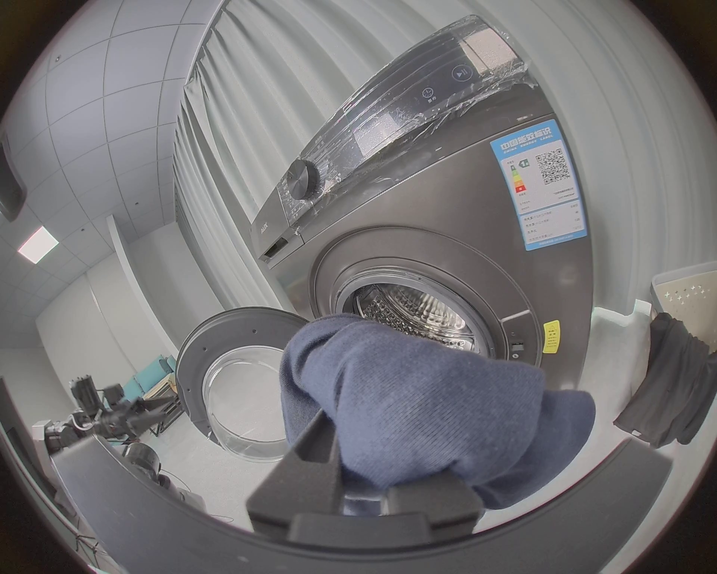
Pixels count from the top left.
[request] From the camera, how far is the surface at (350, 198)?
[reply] 23.7 cm.
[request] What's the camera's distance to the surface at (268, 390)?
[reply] 41.2 cm.
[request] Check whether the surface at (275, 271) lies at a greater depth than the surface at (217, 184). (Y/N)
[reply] N.
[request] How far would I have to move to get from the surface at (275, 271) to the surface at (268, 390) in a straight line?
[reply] 29.8 cm.
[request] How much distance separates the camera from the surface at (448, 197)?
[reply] 17.5 cm.
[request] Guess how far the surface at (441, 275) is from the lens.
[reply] 23.7 cm.
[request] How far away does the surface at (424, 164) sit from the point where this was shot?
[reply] 16.9 cm.
